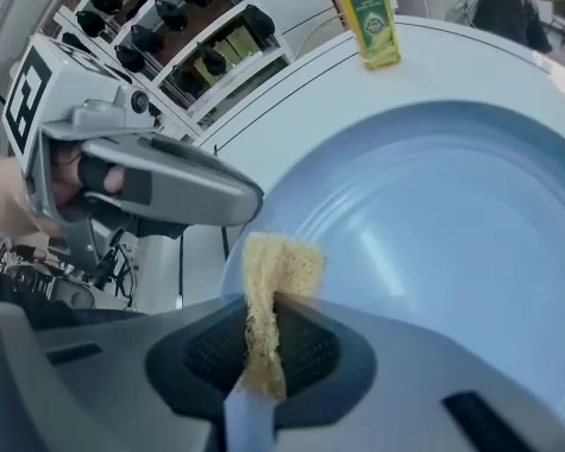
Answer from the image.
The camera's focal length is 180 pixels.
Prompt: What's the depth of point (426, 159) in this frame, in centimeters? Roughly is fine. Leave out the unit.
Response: 10

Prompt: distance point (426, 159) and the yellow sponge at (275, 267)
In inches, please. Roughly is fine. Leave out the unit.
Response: 5

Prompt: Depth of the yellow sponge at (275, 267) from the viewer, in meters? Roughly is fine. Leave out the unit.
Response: 0.11

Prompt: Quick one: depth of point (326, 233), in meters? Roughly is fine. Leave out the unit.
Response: 0.12

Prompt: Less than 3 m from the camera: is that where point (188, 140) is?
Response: Yep

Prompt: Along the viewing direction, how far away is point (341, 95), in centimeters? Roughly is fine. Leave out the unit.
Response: 18

